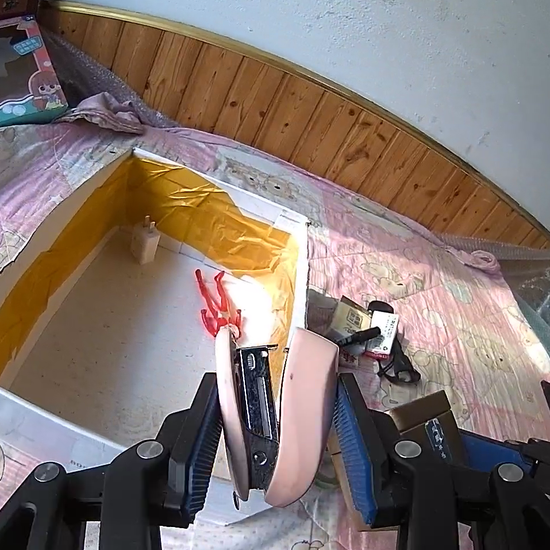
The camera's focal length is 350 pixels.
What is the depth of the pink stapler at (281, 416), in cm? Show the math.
Actual size ≈ 3.3 cm
Edge pixels: (221, 415), (331, 418)
Size in pixels = √((331 − 221)² + (418 − 415)²) = 110 px
Depth = focal length × actual size / size in pixels = 350 × 3.3 / 110 = 10.5 cm
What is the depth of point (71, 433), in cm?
15.0
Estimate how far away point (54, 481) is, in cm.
6.2
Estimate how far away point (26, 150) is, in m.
0.42
